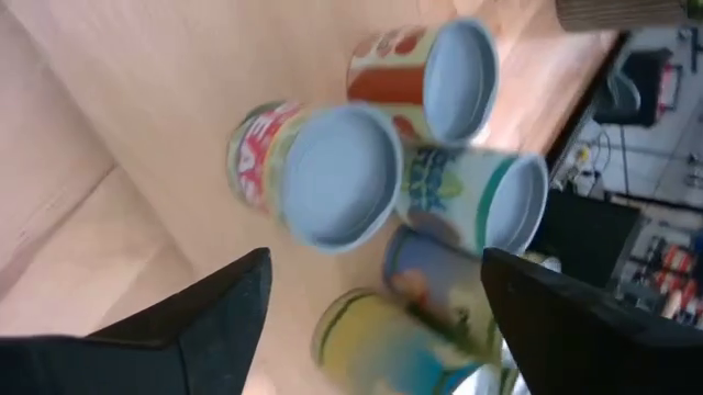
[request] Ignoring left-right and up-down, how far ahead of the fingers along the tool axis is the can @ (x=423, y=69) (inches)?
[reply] 3.2 inches
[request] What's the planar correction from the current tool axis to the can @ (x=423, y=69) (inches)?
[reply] Right 1.0 inches, up 2.2 inches
